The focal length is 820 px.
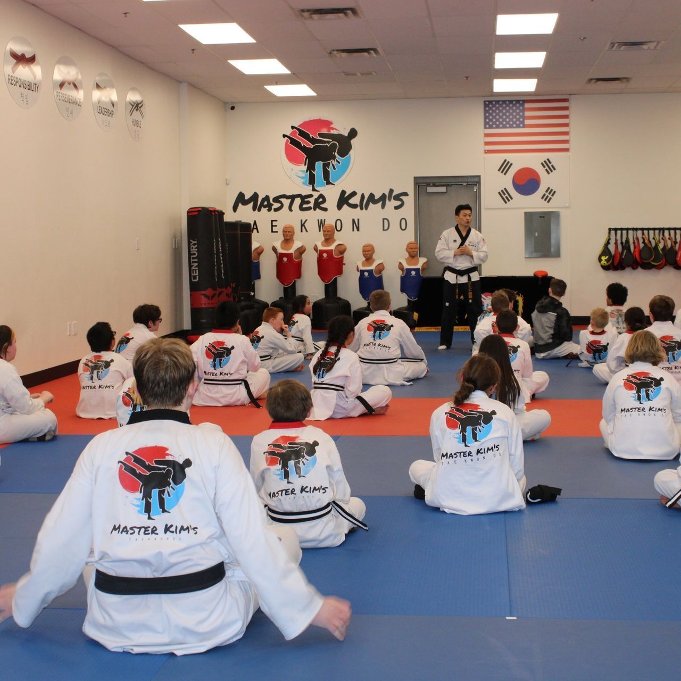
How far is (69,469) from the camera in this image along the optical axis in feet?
16.6

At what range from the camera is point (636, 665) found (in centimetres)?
252

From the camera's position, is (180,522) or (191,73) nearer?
(180,522)

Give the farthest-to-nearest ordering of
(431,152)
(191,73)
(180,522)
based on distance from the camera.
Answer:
1. (431,152)
2. (191,73)
3. (180,522)

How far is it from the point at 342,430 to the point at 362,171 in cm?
791

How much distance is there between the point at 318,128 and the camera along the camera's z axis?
13156 millimetres

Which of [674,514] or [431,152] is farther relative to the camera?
[431,152]

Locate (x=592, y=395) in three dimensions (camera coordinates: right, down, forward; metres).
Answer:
(2.22, 0.48, 7.26)

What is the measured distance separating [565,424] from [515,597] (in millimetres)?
3179

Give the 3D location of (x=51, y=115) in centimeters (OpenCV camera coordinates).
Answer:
(-290, -226, 825)

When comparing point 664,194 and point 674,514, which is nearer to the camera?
point 674,514

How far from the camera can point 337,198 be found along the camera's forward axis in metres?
13.2

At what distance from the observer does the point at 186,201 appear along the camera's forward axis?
11.9 metres

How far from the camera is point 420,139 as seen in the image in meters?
13.1

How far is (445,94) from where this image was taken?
1270 centimetres

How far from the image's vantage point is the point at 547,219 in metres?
12.9

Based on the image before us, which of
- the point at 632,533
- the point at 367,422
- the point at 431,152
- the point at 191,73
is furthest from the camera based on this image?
the point at 431,152

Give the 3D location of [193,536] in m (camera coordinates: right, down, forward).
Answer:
(-0.43, 0.57, 2.40)

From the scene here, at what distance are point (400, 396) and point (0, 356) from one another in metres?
3.40

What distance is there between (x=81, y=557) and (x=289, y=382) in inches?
56.1

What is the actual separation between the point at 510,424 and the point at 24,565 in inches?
89.0

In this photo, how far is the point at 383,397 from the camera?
21.3ft

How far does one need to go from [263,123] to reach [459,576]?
11.1 meters
